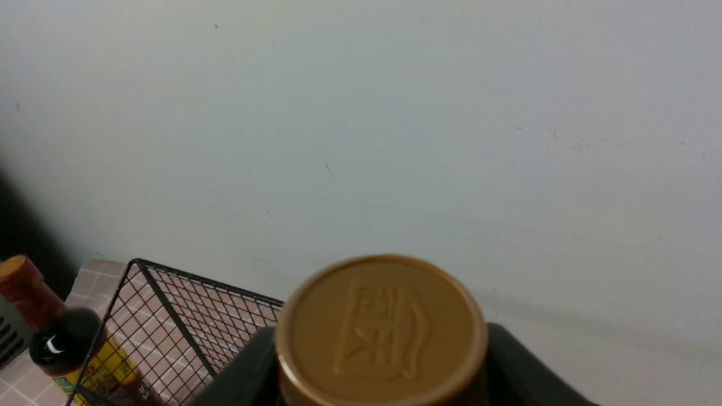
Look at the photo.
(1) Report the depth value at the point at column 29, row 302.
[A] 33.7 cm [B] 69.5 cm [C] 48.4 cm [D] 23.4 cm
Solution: [C]
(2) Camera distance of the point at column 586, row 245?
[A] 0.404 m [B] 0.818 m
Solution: [A]
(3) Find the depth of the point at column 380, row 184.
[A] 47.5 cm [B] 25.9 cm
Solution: [A]
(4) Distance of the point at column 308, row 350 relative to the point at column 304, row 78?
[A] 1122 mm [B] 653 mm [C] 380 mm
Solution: [C]
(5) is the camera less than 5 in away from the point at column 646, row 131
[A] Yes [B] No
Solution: [B]
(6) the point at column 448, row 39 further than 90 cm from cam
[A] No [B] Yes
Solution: [A]
